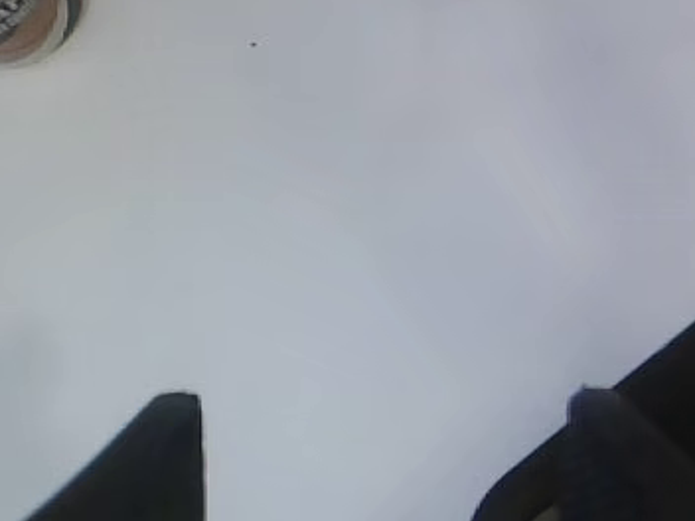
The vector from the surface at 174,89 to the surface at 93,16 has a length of 1.7 inches.
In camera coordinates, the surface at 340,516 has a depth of 15.1 inches.
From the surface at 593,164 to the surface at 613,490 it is 11.7 inches.
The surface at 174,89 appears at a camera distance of 15.2 inches.
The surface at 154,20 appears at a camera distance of 15.3 inches.
